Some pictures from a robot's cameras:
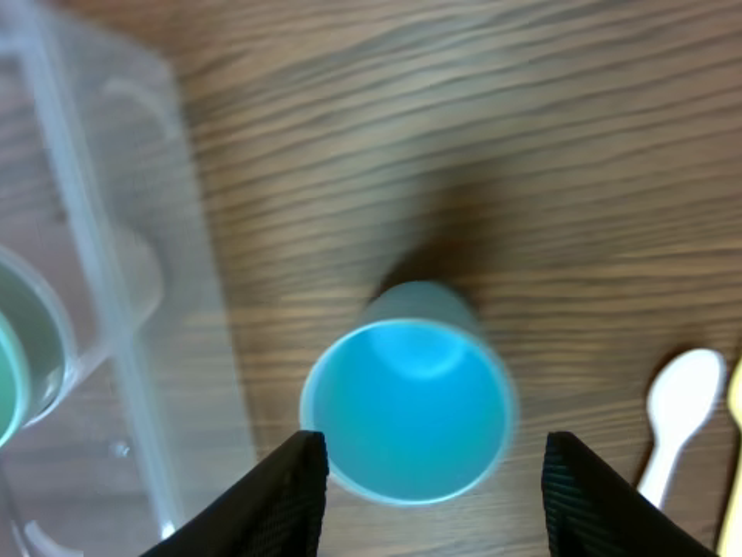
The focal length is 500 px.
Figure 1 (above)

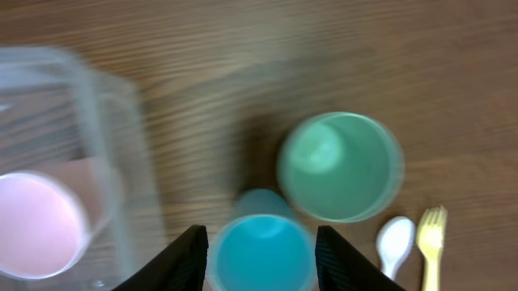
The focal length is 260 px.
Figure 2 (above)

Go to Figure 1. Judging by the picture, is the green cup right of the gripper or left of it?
Left.
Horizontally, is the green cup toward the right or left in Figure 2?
Right.
